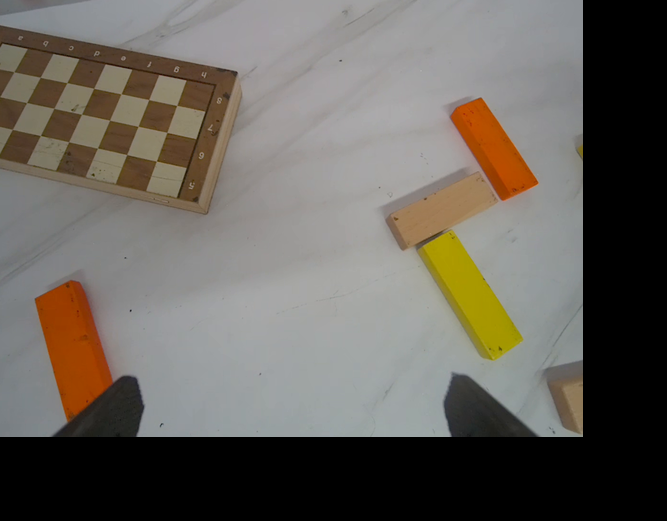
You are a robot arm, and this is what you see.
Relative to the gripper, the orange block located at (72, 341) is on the left.
